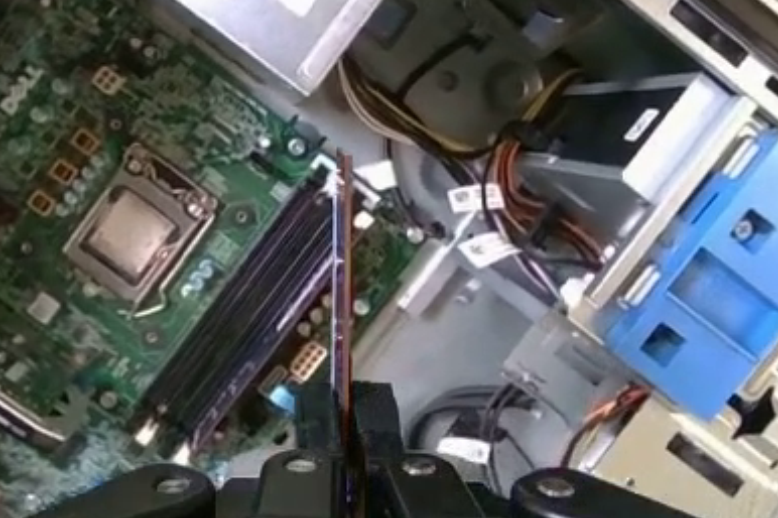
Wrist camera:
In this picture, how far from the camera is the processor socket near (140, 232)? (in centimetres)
roughly 38.5 centimetres
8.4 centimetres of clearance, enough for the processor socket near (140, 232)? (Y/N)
Y
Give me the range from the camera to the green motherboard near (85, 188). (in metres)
roughly 0.381 metres
